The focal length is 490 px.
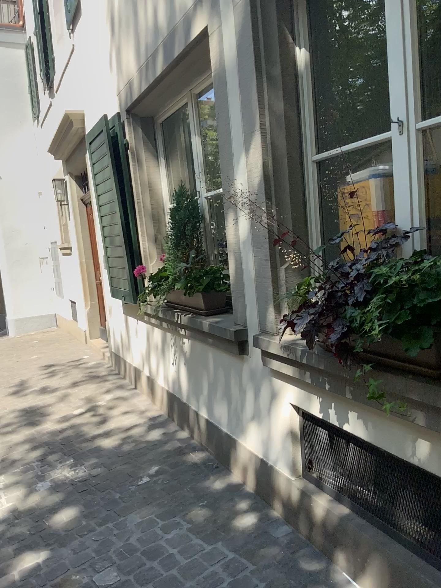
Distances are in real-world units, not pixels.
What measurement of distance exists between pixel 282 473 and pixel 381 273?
1248 mm

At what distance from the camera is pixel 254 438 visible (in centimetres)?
254

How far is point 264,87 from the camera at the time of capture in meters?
2.10

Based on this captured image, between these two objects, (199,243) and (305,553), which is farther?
(199,243)

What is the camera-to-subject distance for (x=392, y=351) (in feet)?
5.03

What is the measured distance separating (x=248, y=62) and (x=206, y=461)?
2226mm

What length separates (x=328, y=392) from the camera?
6.17 ft

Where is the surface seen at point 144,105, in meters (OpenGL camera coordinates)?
(-0.56, 1.37, -3.59)

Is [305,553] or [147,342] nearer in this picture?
[305,553]

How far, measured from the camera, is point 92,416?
4.02 m

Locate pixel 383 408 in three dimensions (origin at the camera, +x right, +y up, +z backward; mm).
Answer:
(537, -386, -1624)

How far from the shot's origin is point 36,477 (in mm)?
3088

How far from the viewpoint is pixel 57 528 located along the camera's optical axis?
2494mm

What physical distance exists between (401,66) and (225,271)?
1.61 metres

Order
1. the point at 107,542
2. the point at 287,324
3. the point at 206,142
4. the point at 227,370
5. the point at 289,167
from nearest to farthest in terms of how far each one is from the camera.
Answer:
the point at 287,324
the point at 289,167
the point at 107,542
the point at 227,370
the point at 206,142

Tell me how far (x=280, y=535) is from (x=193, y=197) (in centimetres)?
211

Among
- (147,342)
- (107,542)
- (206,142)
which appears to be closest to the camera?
(107,542)

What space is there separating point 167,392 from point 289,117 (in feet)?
7.80

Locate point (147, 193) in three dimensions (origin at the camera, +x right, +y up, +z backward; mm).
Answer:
(-604, 806, -3979)

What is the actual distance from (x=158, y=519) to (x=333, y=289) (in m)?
1.51

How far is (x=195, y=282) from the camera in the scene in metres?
3.05

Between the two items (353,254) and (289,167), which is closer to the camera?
(353,254)

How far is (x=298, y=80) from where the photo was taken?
2.10m
